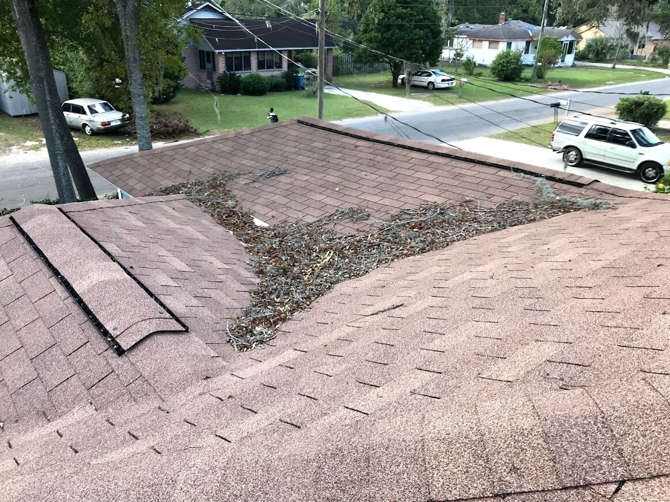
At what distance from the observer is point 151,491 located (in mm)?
2545

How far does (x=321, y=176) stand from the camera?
10102 mm

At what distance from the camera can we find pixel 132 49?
1477cm

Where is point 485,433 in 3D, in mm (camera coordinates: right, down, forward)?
(742, 902, 2422)

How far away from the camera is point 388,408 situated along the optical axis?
292 cm

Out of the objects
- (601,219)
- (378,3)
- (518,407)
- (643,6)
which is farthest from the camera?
(378,3)

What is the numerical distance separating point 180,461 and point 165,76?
113 feet

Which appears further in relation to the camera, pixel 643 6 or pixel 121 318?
pixel 643 6

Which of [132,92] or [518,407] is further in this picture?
[132,92]

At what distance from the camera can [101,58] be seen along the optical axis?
17.8 m

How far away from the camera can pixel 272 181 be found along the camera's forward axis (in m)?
10.2

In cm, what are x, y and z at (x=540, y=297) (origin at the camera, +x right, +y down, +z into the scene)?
(178, 40, 425)

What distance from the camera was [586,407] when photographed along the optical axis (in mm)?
2439

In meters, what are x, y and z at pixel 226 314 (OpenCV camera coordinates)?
(-1.21, 0.71, 5.48)

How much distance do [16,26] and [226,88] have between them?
25.5 meters

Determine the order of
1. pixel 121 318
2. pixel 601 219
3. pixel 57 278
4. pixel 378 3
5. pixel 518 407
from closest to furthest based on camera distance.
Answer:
1. pixel 518 407
2. pixel 121 318
3. pixel 57 278
4. pixel 601 219
5. pixel 378 3

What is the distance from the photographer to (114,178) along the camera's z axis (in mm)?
11516

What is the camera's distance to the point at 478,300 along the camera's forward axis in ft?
15.1

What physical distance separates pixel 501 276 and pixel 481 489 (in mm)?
3273

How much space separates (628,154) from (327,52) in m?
32.5

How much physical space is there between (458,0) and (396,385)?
85701 mm

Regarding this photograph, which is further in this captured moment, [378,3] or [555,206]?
[378,3]

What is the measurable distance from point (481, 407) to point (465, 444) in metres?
0.32
